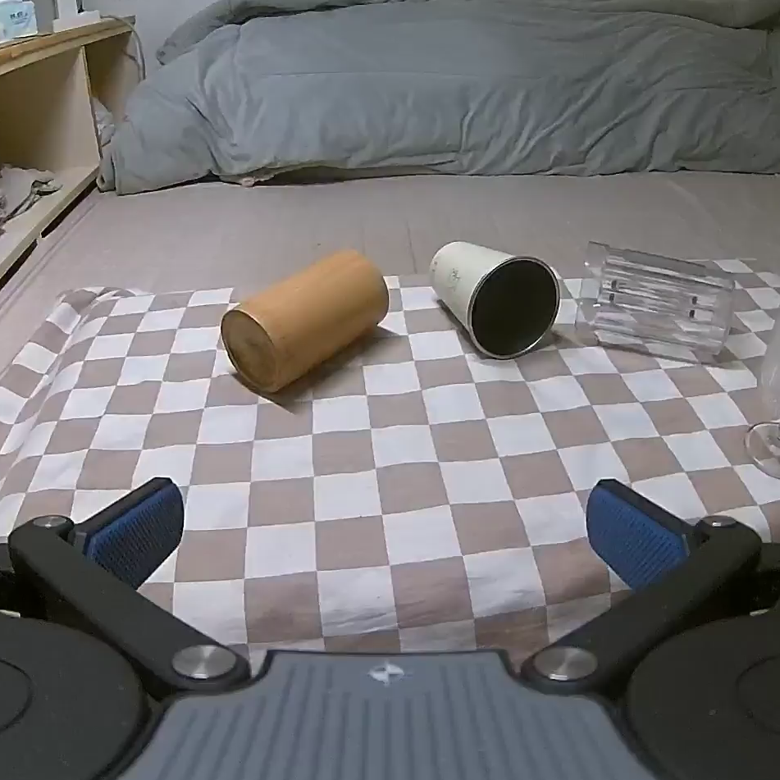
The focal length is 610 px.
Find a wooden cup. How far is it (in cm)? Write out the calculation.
Pixel: (302, 321)
Opposite edges: (233, 364), (377, 270)
Span in pixels = sqrt((377 - 233)^2 + (364 - 270)^2) = 172 px
Real span ≈ 13.5 cm
Distance from the camera = focal length * real span / span in pixels = 610 * 13.5 / 172 = 47.9 cm
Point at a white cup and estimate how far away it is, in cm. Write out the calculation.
Pixel: (502, 299)
Opposite edges: (479, 350), (502, 251)
Span in pixels = sqrt((502 - 479)^2 + (350 - 251)^2) = 102 px
Real span ≈ 8.0 cm
Distance from the camera = focal length * real span / span in pixels = 610 * 8.0 / 102 = 47.8 cm
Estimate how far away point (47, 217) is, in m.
0.871
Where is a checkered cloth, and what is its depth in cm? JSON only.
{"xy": [402, 503], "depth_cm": 36.1}
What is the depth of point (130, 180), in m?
1.015
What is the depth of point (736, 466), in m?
0.366
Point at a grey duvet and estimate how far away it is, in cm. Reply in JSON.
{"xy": [434, 73], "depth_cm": 109.7}
